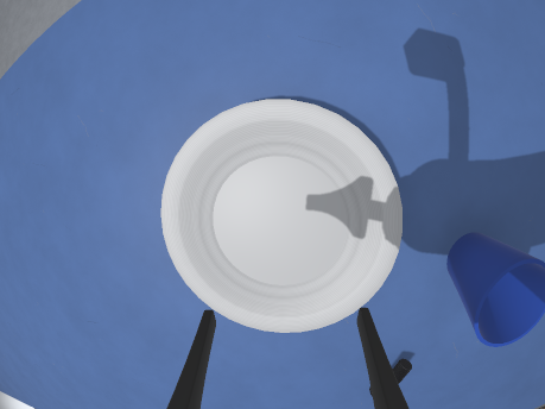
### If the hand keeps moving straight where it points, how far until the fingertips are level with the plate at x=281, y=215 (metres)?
Roughly 0.113 metres

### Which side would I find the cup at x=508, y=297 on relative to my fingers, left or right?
Right

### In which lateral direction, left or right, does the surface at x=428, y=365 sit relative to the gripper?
Right

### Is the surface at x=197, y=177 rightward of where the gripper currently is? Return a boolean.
False

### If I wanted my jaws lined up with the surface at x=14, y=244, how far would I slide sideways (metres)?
Left: 0.381 metres

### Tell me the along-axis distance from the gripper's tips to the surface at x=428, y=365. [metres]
Roughly 0.068 metres

